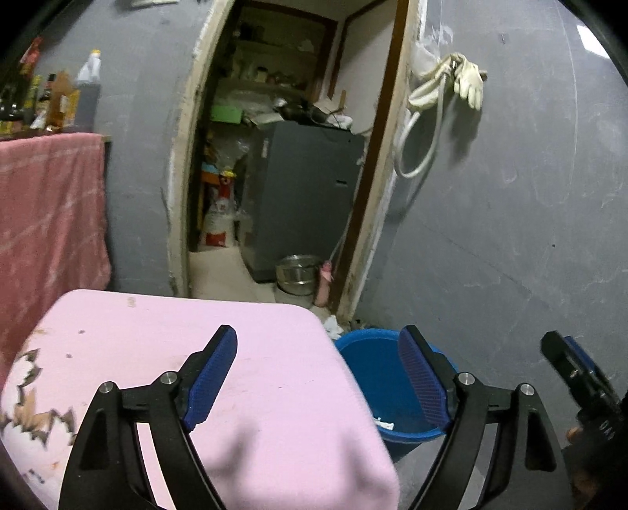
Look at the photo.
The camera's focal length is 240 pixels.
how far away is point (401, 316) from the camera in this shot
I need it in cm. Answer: 92.7
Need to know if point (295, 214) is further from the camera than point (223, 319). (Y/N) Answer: Y
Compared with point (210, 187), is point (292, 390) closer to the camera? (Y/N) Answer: Y
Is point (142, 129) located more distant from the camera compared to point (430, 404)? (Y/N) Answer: Y
